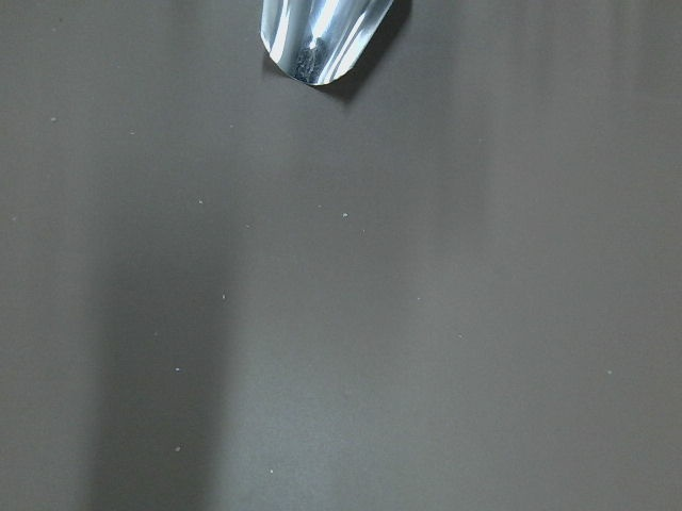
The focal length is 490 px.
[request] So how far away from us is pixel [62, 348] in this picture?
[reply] 0.339 metres
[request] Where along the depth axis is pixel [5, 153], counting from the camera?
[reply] 0.341 metres
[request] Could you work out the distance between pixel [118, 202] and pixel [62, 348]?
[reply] 0.108 metres
